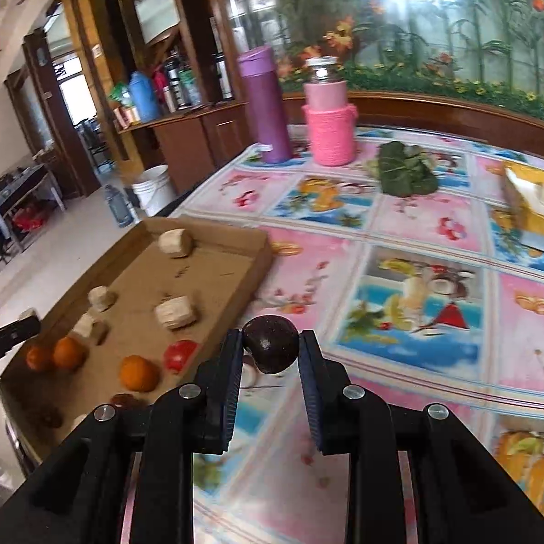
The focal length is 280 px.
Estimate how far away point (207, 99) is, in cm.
142.3
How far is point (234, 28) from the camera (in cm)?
109.6
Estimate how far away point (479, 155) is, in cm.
38.7
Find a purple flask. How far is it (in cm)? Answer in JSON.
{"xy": [257, 65], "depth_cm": 38.9}
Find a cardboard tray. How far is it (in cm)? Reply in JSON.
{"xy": [229, 262], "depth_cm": 31.4}
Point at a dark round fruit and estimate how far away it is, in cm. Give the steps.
Location: (270, 337)
Edge pixels: (256, 317), (289, 366)
Apparent size = √((289 - 256)² + (366 - 317)²) = 59 px
True size ≈ 2.7 cm
Depth = focal length · true size / apparent size = 280 · 2.7 / 59 = 12.8 cm
